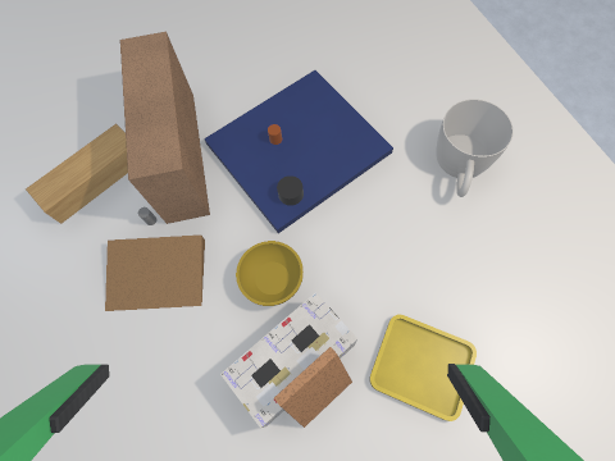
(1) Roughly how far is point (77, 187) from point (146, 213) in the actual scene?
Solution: Approx. 100mm
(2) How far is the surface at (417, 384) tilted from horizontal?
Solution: Approx. 0°
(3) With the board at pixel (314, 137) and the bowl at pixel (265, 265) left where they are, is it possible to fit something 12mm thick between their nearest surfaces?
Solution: Yes
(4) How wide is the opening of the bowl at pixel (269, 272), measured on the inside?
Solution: Approx. 77mm
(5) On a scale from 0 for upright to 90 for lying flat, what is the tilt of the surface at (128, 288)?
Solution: Approx. 78°
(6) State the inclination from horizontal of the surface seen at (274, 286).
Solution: Approx. 1°
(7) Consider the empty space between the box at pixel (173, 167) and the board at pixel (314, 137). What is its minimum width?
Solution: Approx. 9mm
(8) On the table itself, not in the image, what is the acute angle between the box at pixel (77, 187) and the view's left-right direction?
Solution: Approx. 44°
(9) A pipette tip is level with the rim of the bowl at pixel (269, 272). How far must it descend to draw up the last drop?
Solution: Approx. 26mm
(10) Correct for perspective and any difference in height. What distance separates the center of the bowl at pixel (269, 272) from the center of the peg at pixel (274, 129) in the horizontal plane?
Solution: Approx. 206mm
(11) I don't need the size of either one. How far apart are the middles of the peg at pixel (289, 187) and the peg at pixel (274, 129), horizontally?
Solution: Approx. 93mm
